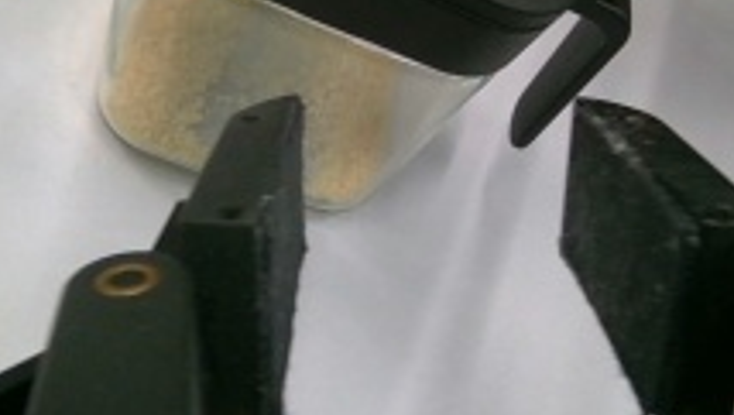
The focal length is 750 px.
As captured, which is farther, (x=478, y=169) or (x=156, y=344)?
(x=478, y=169)

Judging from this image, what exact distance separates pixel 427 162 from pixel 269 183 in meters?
0.130

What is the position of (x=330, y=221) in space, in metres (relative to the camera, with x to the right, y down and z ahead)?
(-0.009, 0.003, 0.188)

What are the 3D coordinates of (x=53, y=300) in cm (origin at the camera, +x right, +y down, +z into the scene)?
(-6.4, 1.9, 15.3)

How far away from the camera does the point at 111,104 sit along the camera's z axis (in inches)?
6.38

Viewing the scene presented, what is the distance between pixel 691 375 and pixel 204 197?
0.055 m

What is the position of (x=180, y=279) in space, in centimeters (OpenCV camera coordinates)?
(-1.8, 0.7, 7.2)

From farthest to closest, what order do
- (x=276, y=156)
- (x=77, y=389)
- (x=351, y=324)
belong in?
(x=351, y=324) → (x=276, y=156) → (x=77, y=389)

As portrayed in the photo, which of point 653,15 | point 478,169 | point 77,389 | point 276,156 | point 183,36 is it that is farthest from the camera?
point 653,15

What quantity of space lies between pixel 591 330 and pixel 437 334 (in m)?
0.049

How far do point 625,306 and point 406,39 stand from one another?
60mm

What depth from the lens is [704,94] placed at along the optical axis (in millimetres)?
276

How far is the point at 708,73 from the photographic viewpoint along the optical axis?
0.926 ft

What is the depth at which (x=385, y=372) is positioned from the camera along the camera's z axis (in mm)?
178

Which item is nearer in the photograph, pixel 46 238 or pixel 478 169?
pixel 46 238

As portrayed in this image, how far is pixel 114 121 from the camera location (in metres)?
0.165

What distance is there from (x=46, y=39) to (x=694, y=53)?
232 mm

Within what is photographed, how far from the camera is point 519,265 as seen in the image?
0.679ft

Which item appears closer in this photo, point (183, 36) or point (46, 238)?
point (183, 36)

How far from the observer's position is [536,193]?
22.1cm

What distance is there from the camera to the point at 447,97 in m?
0.146

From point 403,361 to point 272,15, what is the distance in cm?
9.2

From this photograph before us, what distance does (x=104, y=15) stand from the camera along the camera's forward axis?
0.603ft
